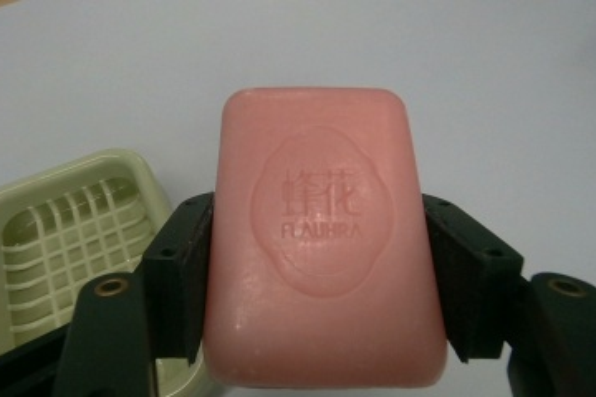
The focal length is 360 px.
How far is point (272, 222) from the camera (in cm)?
8.2
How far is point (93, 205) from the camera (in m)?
0.180
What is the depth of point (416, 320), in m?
0.074
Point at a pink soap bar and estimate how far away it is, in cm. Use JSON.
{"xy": [325, 320], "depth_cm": 7.4}
